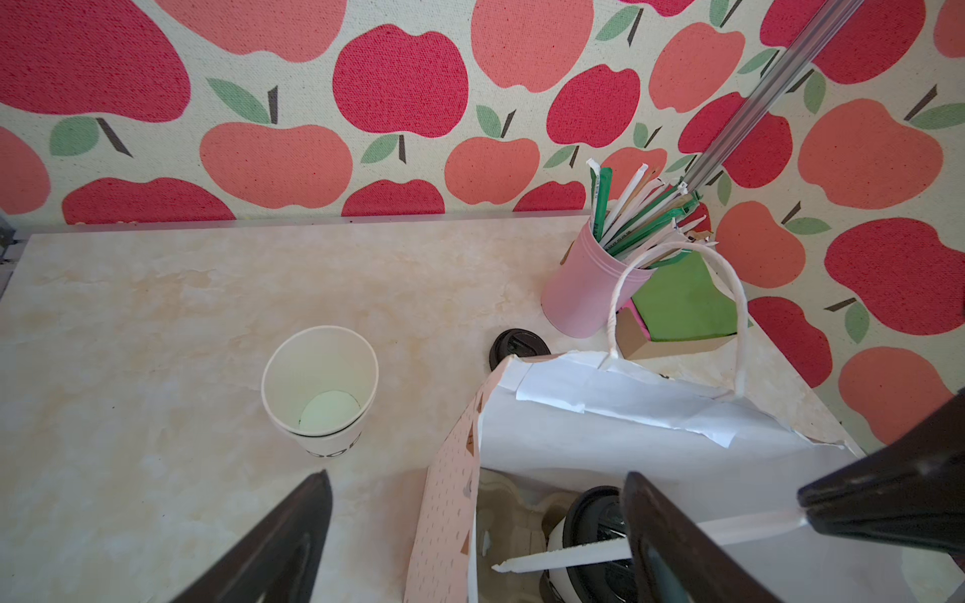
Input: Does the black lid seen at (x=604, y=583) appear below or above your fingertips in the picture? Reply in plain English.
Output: The black lid seen at (x=604, y=583) appears below the fingertips in the picture.
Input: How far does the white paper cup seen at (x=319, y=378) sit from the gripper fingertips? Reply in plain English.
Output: About 29.8 centimeters.
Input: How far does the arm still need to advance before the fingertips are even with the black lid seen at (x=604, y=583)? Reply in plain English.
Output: 6.4 centimeters more.
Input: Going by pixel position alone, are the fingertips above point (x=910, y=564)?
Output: Yes.
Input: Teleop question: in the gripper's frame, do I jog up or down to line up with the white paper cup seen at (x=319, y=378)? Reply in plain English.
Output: Go down.
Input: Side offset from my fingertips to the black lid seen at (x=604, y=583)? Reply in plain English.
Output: My estimate is 9.1 centimeters right.
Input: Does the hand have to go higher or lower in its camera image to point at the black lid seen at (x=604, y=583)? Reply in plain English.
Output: Move the hand down.
